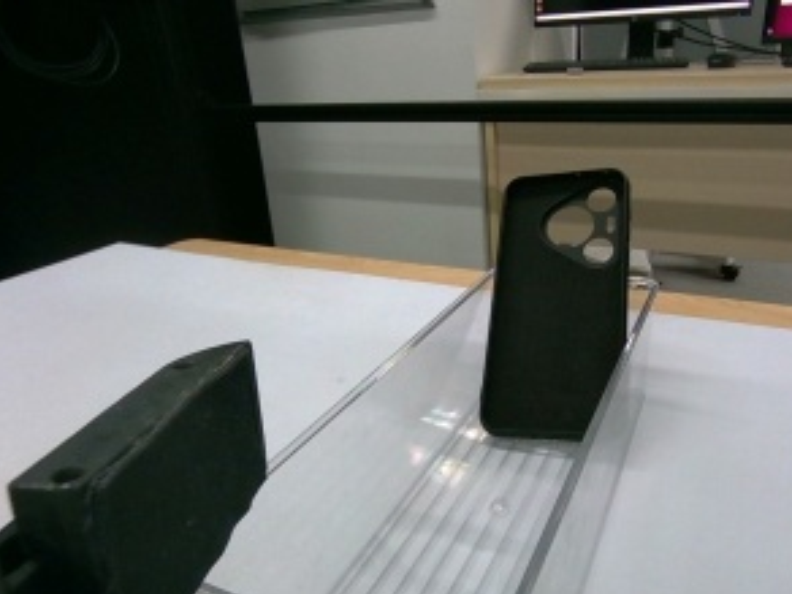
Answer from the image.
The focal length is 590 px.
> I'm curious how wide the black phone case is.
A) 3 cm
B) 5 cm
C) 8 cm
C) 8 cm
> Okay, the black phone case versus the tray: which one's closer to the camera?
A) the black phone case
B) the tray
B) the tray
